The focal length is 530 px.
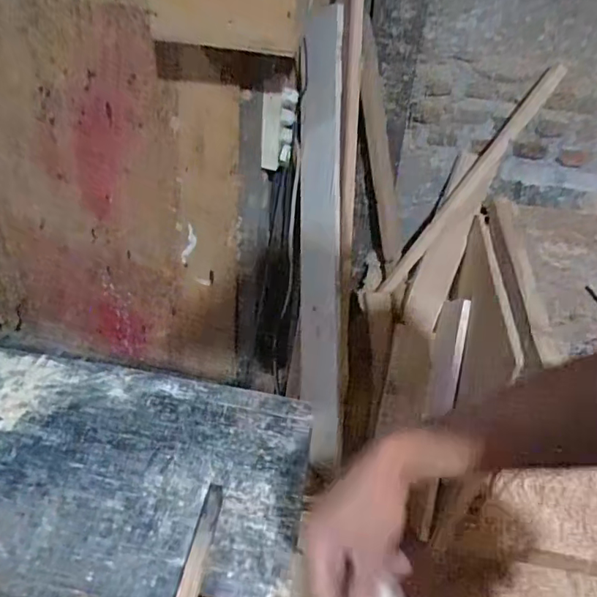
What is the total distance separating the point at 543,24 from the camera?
47.28 inches

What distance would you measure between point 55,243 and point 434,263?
1079mm

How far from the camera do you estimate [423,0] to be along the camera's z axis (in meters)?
1.272

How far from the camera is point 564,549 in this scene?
1.259m

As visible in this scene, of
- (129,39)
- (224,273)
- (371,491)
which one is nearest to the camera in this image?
(371,491)

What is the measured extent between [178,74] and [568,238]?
945mm

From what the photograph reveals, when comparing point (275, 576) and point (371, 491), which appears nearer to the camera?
point (371, 491)

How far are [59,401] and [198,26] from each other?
67.6cm

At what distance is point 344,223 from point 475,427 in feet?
3.417

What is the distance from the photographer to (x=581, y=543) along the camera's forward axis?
1245 millimetres

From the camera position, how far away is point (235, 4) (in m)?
0.880

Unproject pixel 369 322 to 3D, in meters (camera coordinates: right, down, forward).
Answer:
(0.193, 0.064, 1.447)

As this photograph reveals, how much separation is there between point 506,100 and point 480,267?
425 millimetres

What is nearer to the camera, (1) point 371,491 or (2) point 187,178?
(1) point 371,491

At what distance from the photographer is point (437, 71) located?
1.332m

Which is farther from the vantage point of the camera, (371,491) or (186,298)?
(186,298)

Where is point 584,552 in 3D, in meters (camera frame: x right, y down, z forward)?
(0.671, 0.594, 1.253)

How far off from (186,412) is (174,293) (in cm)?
84.5

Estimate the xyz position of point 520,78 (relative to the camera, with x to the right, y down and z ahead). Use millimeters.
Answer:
(538, -532, 1295)

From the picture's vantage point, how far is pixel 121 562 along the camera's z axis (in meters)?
0.584

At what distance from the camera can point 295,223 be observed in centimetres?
141.5

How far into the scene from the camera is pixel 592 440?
44.6 centimetres

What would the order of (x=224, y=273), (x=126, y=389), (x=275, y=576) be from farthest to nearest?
(x=224, y=273) → (x=126, y=389) → (x=275, y=576)
